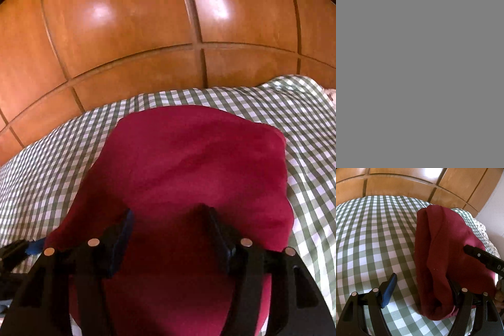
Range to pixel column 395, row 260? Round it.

Around 14 cm

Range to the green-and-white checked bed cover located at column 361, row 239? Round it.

Around 14 cm

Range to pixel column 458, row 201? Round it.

Around 52 cm

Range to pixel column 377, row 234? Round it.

Around 16 cm

